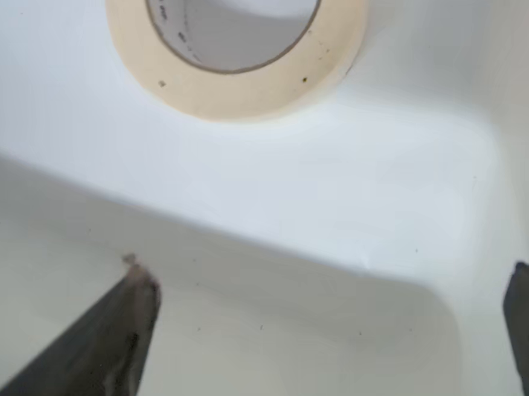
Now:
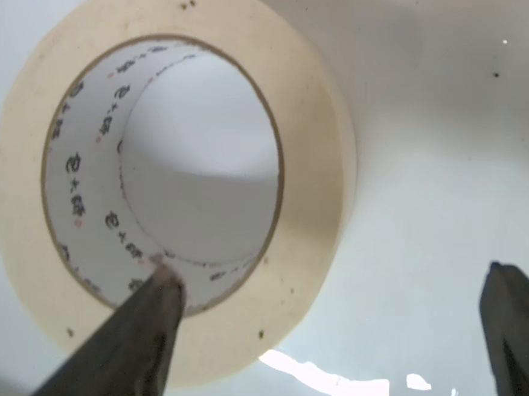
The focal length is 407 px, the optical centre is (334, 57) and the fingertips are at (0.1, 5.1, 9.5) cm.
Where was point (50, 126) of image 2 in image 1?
out of view
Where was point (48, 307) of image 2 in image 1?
[145, 68]
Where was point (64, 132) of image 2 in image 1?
out of view
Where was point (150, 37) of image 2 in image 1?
out of view
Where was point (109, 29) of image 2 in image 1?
out of view
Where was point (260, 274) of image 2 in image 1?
[305, 40]
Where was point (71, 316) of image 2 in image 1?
[163, 73]
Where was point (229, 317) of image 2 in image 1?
[282, 67]
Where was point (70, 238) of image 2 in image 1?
[162, 26]
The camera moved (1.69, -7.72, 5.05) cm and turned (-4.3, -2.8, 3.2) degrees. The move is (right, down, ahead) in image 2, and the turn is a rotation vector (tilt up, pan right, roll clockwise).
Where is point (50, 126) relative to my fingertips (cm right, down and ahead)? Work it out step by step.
In image 1: out of view, so can't triangulate
Depth ≈ 13.1 cm
Right of the camera = (x - centre x) * depth / focal length = (50 - 334) * 13.1 / 407 = -9.1 cm
Down from the camera = (y - centre y) * depth / focal length = (126 - 57) * 13.1 / 407 = 2.2 cm
Offset = (right, down, depth) - fingertips = (-9.1, 2.2, 13.1) - (0.1, 5.1, 9.5) = (-9.2, -2.9, 3.6) cm
Is that point where the fingertips would close? no
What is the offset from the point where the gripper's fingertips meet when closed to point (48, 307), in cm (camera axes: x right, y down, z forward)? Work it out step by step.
In image 1: (145, 68)
Lens distortion: small
With the camera's turn undone = (145, 68) rotated by (4.3, 2.8, -3.2) degrees = (169, 47)
Disparity in y = 47 - 307 = -260 px
Pixels from centre = 47 - 57 = -10 px
Depth = (focal length * move down - pixels from centre * move ahead) / disparity = (407 * (-7.72) - (-10) * 5.05) / (-260) = (-3142.04 - (-50.5)) / (-260) = -3091.54 / (-260) = 11.9 cm
Right of the camera ≈ -8.4 cm
Down from the camera ≈ 6.9 cm
Offset = (right, down, depth) - fingertips = (-8.4, 6.9, 11.9) - (0.1, 5.1, 9.5) = (-8.5, 1.8, 2.4) cm
Is that point where the fingertips would close? no
